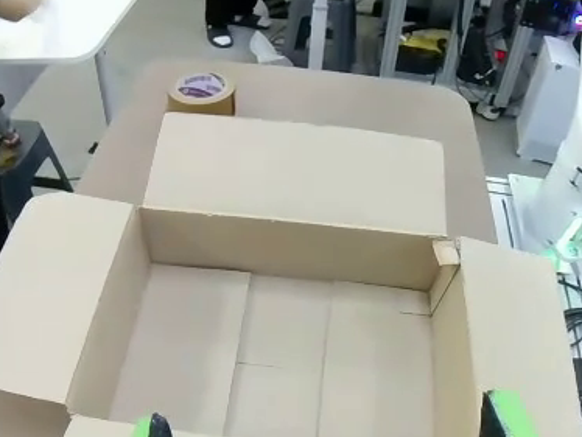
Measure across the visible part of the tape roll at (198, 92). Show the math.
Actual size ~ 10.2 cm
Edges: (168, 94), (234, 94)
Apparent size = 234 - 168 = 66 px
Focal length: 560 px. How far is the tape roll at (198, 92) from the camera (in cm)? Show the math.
Distance = focal length * actual size / apparent size = 560 * 10.2 / 66 = 86.5 cm
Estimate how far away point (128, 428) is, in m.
0.445
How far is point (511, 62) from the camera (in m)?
2.238
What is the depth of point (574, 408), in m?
0.479
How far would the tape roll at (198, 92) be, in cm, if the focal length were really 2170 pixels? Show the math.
Distance = focal length * actual size / apparent size = 2170 * 10.2 / 66 = 335.4 cm
